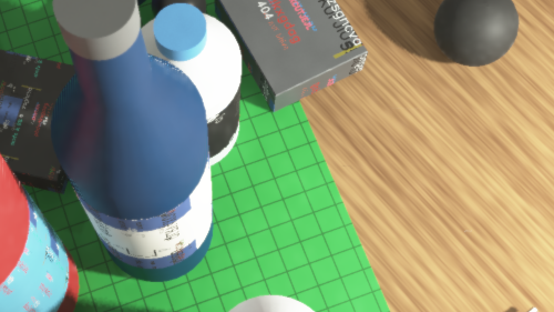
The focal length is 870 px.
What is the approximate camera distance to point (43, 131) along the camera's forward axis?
58.2 centimetres

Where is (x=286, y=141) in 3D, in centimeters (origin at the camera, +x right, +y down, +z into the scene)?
(0.6, -1.0, 62.0)

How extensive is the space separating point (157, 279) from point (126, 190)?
182 millimetres

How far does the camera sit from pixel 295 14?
0.622 meters

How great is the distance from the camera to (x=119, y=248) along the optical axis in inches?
19.95

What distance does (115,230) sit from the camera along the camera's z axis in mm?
464

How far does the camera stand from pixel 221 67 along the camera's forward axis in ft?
1.687

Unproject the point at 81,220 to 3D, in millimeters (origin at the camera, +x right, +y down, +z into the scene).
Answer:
(-134, 44, 592)

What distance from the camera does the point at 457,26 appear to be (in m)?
0.606

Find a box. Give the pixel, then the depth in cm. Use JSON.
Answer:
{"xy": [23, 116], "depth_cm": 58.5}

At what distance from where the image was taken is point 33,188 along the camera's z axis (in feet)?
1.961

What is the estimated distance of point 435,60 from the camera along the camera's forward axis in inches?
25.55
